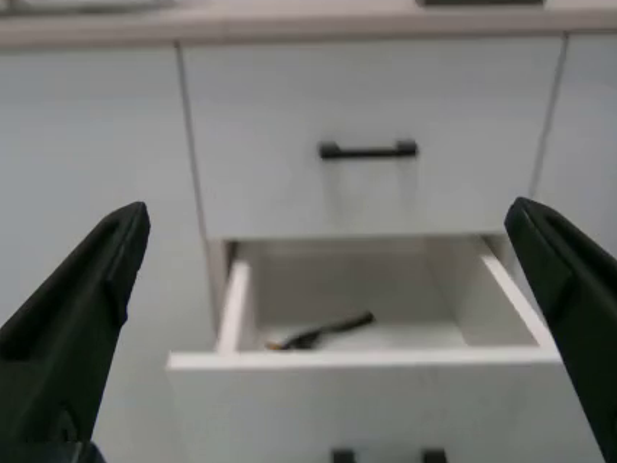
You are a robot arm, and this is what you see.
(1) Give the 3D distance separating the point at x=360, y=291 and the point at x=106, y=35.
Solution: Roughly 48.4cm in a straight line.
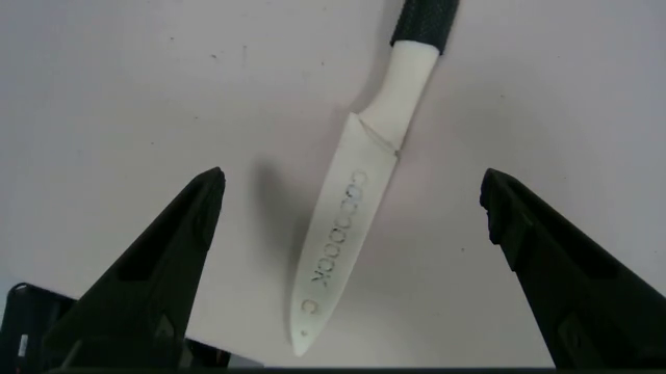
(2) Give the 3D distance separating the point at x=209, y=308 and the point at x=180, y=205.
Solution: Roughly 7.0cm in a straight line.
